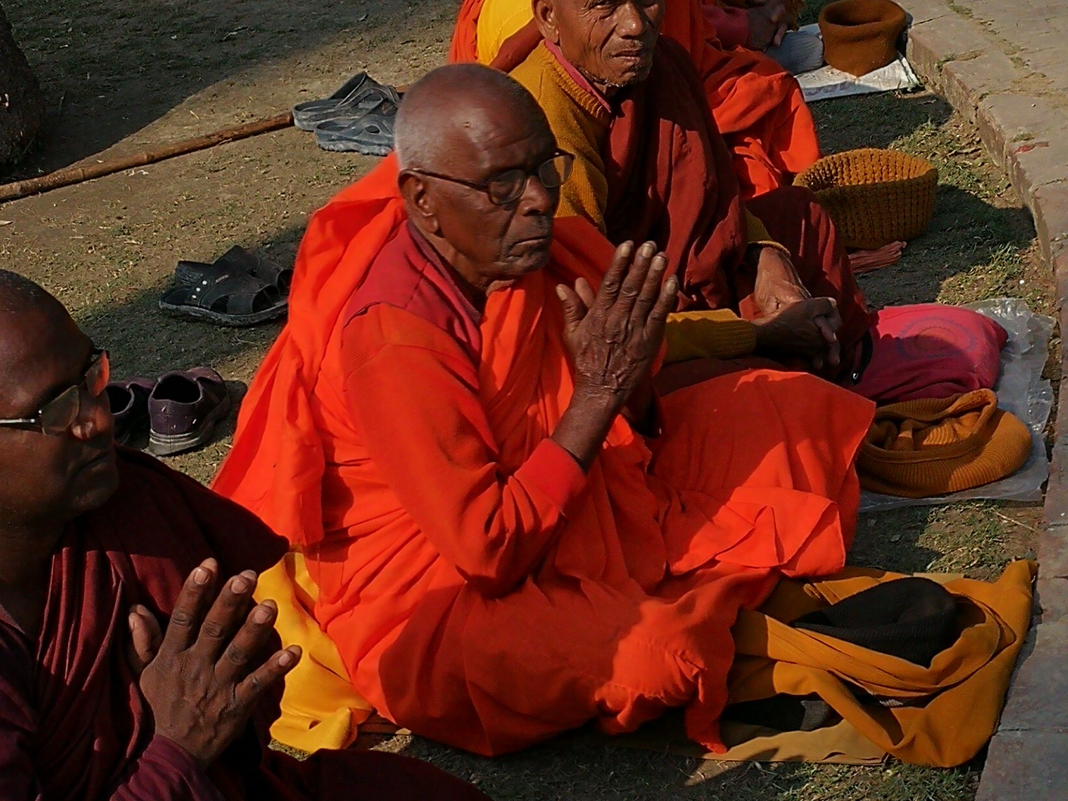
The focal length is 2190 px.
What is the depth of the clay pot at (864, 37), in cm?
668.4
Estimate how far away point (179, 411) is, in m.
5.309
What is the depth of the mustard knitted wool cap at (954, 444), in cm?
449.6
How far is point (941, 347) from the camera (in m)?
4.828
